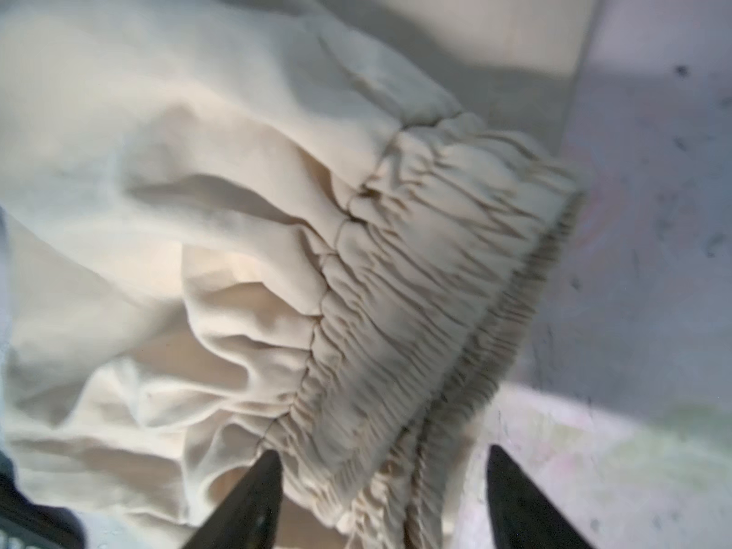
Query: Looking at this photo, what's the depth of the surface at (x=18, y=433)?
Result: About 14.8 centimetres.
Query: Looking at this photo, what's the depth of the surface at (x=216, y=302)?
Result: About 9.8 centimetres.
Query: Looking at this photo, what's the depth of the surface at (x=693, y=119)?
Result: About 9.1 centimetres.
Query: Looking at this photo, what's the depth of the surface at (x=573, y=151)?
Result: About 10.1 centimetres.
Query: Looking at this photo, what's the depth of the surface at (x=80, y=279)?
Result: About 13.5 centimetres.
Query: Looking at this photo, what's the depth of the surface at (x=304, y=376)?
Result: About 9.8 centimetres.
